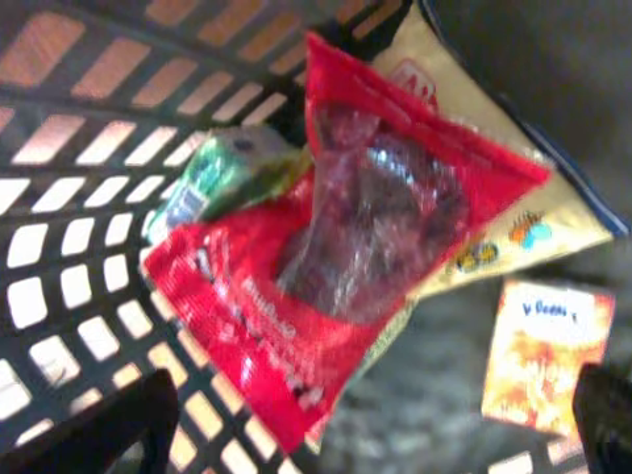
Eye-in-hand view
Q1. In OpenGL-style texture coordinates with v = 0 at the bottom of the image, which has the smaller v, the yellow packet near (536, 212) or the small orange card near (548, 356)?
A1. The small orange card

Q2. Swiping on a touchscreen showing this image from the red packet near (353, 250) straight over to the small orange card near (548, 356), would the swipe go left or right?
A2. Right

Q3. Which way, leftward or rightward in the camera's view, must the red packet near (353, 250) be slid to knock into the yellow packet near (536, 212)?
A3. Rightward

